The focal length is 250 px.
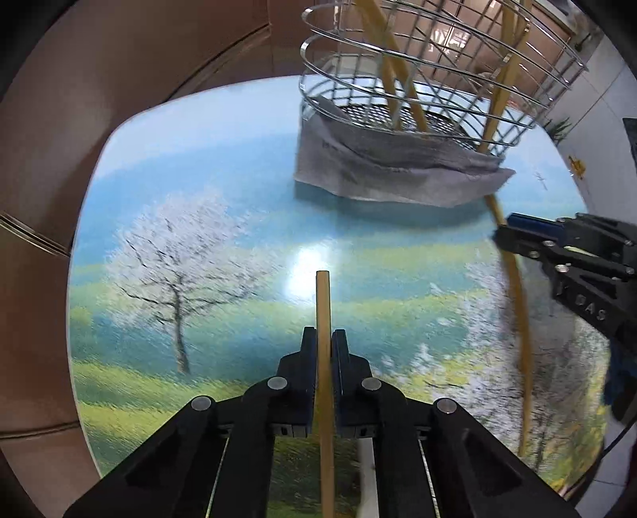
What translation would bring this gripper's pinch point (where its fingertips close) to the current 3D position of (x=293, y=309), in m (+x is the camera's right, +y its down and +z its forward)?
(-0.016, -0.014, 0.002)

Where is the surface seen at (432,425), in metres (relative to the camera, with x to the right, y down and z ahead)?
(0.033, 0.047, 0.059)

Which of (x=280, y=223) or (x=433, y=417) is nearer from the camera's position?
(x=433, y=417)

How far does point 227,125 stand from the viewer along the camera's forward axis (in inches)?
6.52

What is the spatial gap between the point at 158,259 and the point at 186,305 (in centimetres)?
4.0

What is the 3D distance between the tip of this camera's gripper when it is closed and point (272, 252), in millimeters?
55

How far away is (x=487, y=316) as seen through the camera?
13.5 cm

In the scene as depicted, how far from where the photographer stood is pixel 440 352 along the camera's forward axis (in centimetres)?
12.9

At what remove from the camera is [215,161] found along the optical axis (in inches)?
6.12

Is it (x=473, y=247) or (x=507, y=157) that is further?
(x=507, y=157)

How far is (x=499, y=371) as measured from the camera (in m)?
0.12

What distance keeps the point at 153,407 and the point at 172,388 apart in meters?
0.02

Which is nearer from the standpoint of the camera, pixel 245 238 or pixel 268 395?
pixel 268 395

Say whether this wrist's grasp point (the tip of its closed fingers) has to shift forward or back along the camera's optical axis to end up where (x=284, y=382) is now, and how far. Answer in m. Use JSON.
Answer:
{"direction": "back", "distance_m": 0.054}

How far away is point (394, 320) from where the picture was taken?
0.13 m

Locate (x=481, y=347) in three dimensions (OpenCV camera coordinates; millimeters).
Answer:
(102, 49, 129)

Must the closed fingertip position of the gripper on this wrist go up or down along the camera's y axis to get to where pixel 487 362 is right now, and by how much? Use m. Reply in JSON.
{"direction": "down", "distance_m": 0.025}

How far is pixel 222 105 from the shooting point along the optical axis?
6.81 inches

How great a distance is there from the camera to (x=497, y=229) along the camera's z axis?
0.493 feet

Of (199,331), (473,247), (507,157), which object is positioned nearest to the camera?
(199,331)

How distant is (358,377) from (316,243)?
0.271ft

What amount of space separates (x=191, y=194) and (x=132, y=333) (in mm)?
103

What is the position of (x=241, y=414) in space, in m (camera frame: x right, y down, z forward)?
(-0.024, 0.042, 0.061)

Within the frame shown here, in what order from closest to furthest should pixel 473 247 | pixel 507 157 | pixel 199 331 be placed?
pixel 199 331
pixel 473 247
pixel 507 157

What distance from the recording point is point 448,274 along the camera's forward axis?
5.55 inches

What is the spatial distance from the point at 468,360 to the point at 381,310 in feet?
0.22

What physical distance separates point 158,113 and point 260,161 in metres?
0.15
